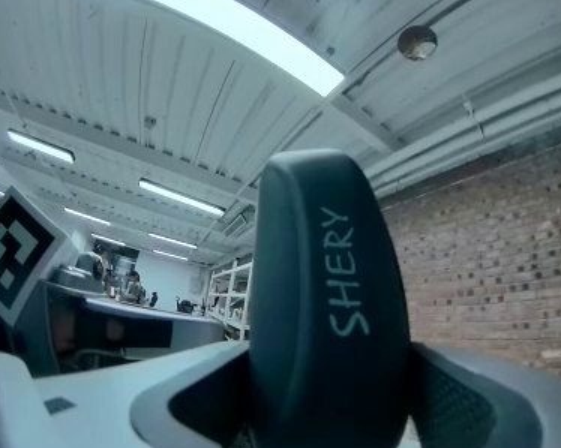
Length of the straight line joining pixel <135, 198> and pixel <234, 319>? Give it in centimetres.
289.1 cm
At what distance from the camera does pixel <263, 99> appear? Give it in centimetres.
181.6 cm
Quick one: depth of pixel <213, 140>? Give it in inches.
95.4 in
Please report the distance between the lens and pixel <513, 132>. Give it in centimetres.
97.4 cm
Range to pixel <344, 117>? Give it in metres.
1.584 m
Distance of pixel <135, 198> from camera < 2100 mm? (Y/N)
N
